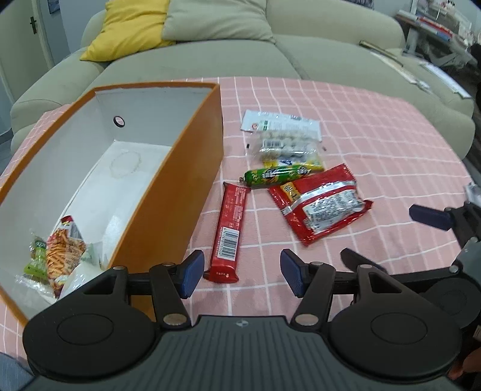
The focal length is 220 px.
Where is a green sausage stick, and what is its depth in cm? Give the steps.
Pixel: (277, 176)
Edge pixels: (239, 182), (313, 170)
Size in pixels = sqrt((313 - 239)**2 + (182 - 170)**2) = 75 px
Actual size ~ 10.2 cm
Distance = focal length * actual size / size in pixels = 220 * 10.2 / 75 = 29.9 cm
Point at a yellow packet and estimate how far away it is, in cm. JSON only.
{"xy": [312, 164], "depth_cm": 30.0}
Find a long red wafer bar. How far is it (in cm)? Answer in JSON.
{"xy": [229, 232], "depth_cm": 23.4}
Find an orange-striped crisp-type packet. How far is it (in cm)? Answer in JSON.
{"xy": [64, 250], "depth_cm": 17.3}
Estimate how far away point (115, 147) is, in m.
0.335
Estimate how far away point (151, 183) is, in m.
0.143
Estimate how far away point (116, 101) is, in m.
0.275
